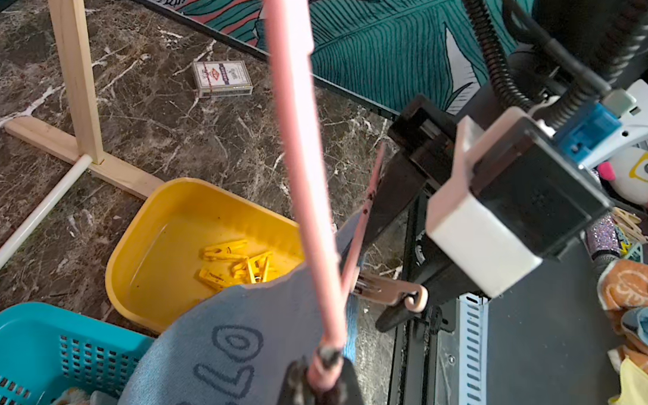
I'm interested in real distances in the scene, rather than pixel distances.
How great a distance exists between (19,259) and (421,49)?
0.66m

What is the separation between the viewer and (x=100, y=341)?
0.34m

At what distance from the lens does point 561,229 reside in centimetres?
12.3

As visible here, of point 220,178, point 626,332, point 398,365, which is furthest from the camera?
point 626,332

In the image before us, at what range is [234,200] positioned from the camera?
48.1cm

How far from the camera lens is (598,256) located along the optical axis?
2.342ft

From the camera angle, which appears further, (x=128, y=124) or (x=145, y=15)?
(x=145, y=15)

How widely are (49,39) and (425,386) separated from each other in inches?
27.78

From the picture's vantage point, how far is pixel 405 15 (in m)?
0.67

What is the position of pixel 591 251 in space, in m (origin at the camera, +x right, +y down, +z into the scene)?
(0.466, 0.076, 0.731)

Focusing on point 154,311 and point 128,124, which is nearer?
point 154,311

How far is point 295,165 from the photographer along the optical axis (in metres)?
0.07

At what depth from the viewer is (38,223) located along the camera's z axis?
439 mm

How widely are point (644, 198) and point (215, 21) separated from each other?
2.973ft

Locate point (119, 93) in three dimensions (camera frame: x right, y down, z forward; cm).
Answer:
(-30.6, -15.4, 57.2)

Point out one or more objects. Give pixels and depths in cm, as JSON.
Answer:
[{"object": "tan clothespin", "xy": [391, 293], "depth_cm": 22.3}, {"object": "small card box", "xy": [224, 78], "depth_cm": 63.6}]

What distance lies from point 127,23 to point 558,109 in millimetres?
700

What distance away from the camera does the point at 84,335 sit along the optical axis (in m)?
0.34
